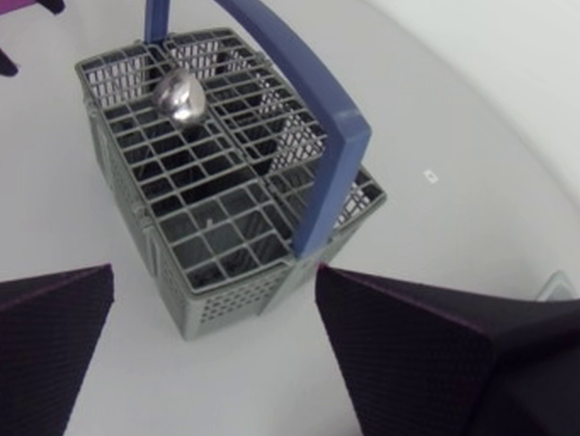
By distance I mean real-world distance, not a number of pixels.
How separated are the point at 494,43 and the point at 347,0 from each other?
0.309m

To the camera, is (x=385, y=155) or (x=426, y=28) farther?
(x=426, y=28)

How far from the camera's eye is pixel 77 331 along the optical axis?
78mm

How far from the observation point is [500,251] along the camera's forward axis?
0.428 m

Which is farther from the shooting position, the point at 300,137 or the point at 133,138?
the point at 300,137

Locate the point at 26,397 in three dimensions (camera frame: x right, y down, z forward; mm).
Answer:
(-47, 36, 55)

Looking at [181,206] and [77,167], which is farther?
[77,167]

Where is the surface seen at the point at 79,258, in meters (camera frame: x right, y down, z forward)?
(-0.179, 0.039, 0.297)

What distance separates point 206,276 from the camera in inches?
7.91

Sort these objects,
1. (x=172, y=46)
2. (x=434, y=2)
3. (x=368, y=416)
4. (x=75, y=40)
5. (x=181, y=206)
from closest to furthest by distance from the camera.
(x=368, y=416), (x=181, y=206), (x=172, y=46), (x=75, y=40), (x=434, y=2)

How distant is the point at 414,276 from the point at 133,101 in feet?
1.000

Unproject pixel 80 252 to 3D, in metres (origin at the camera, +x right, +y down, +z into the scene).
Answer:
(-0.179, 0.034, 0.299)

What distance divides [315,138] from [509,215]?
34.9 cm

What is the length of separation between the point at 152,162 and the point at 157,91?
5.1 centimetres

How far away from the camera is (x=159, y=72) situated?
272 millimetres

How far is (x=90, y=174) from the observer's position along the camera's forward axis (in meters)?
0.342

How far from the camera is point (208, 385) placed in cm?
27.5

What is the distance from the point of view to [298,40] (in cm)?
16.5

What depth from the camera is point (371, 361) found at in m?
0.077

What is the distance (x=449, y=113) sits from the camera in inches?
21.74

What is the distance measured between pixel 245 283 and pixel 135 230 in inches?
5.66

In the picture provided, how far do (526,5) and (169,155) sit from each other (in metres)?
0.603

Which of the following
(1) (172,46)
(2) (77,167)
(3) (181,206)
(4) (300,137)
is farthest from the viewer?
(2) (77,167)
